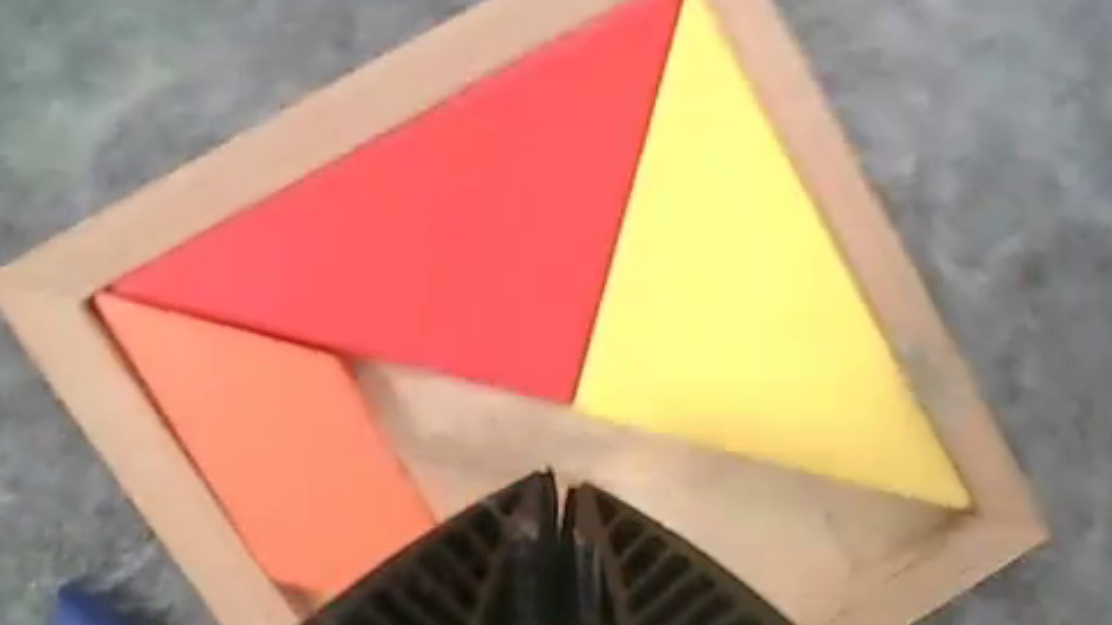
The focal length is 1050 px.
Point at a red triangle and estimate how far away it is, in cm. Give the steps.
Position in the image: (445, 248)
Opposite edges: (398, 130), (544, 396)
Size in pixels = √((544 − 398)² + (396 − 130)²) = 303 px
Physical size ≈ 4.6 cm
Depth = focal length × physical size / size in pixels = 1050 × 4.6 / 303 = 15.9 cm
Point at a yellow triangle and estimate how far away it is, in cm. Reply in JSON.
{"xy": [740, 341], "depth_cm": 16.9}
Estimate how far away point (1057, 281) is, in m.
0.185
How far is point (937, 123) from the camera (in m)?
0.180
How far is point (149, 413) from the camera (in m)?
0.159
